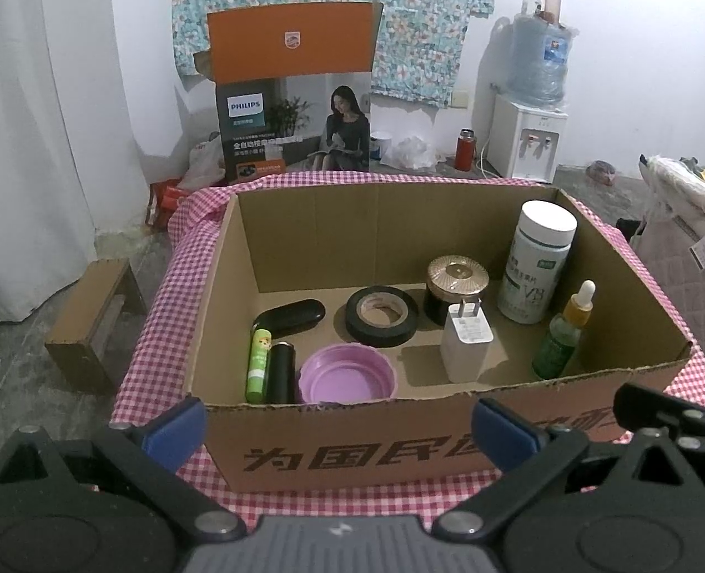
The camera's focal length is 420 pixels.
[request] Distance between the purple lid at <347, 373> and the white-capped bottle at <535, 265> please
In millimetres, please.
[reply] Around 191 mm
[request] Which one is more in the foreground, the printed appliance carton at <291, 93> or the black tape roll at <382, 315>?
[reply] The black tape roll
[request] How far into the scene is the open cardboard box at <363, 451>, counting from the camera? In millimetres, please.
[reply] Around 220 mm
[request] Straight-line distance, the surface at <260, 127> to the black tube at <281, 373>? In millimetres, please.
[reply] Around 1006 mm
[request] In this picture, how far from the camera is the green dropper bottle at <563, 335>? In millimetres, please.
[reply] Around 299 mm
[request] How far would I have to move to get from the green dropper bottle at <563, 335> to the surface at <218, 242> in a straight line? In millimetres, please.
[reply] Around 274 mm
